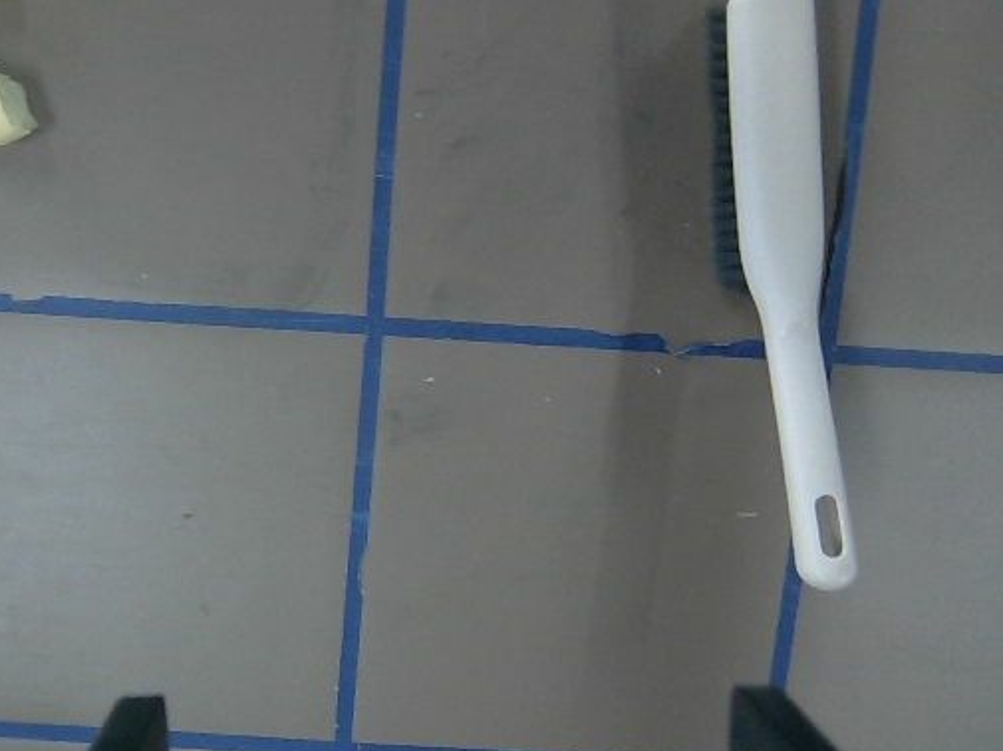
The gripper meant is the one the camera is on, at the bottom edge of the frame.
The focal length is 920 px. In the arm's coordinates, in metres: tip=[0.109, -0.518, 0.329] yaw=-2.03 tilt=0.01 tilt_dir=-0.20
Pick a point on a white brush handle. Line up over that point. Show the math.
White brush handle: pixel (771, 24)
Spot straight below the gripper: (402, 435)
Error right in the picture ≈ 0.170 m
Error up in the picture ≈ 0.193 m
Picture right, in the arm's axes = (cos(yaw), sin(yaw)) = (cos(-2.03), sin(-2.03)) = (-0.443, -0.896)
Picture up, in the arm's axes = (-sin(yaw), cos(yaw)) = (0.896, -0.443)
Move = error right · picture right + error up · picture up = 0.170 · (-0.443, -0.896) + 0.193 · (0.896, -0.443) = (0.098, -0.238) m
New position = tip + move = (0.109, -0.518) + (0.098, -0.238) = (0.207, -0.756) m
Length of the move = √(0.098² + (-0.238)²) = 0.257 m
Already lined up (within 0.02 m)? 0.257 ≥ 0.02, so no
